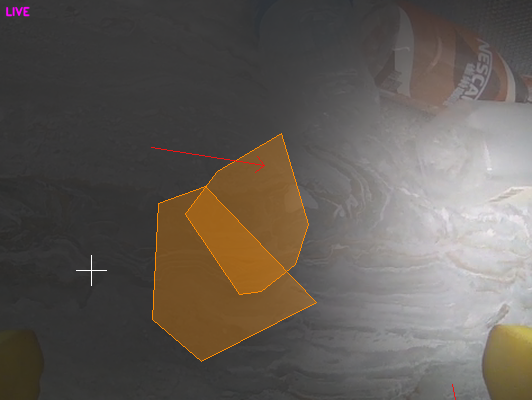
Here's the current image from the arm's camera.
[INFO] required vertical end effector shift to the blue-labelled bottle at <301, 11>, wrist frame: 5.3 centimeters up
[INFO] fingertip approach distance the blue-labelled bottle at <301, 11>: 20.3 centimeters
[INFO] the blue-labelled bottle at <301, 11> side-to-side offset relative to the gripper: 2.4 centimeters to the right
